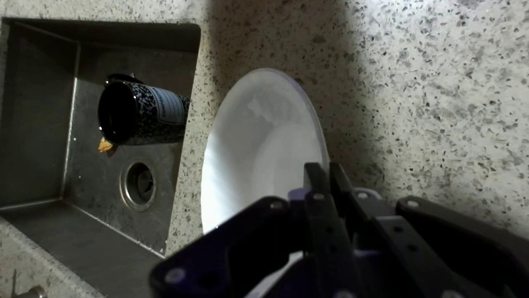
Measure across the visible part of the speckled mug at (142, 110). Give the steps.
Actual size ~ 8.1 cm
Edge pixels: (137, 144), (147, 85)
Size in pixels = sqrt((147 - 137)**2 + (144 - 85)**2) = 60 px
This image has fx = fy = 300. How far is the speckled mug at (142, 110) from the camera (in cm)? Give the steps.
Depth = focal length * actual size / size in pixels = 300 * 8.1 / 60 = 40.5 cm
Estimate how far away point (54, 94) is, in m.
0.685
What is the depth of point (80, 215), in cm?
68.6
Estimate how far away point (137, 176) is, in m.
0.643
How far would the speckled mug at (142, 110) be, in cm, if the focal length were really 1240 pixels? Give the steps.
Depth = focal length * actual size / size in pixels = 1240 * 8.1 / 60 = 167.4 cm
